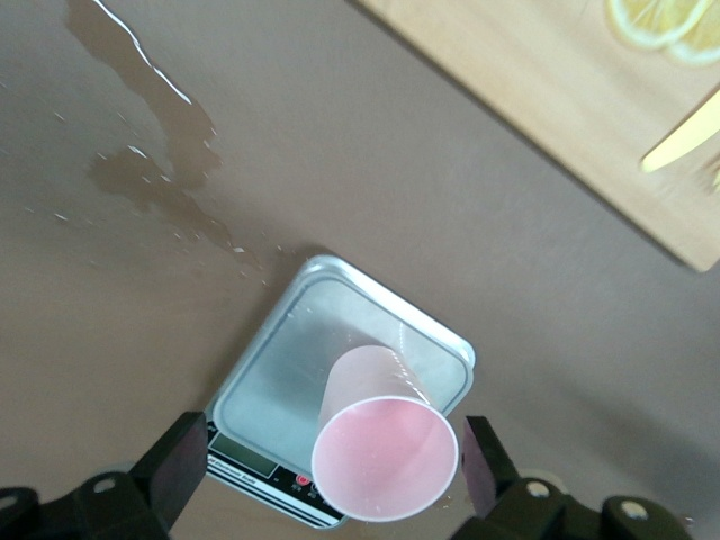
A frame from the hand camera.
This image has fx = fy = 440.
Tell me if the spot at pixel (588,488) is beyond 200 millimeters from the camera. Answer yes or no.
yes
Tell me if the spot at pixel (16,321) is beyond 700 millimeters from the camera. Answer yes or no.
no
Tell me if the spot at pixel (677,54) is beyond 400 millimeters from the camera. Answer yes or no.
no
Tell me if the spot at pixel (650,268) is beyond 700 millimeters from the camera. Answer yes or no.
no
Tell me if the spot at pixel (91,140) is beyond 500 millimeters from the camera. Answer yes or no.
no
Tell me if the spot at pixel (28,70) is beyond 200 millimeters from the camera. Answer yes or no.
yes
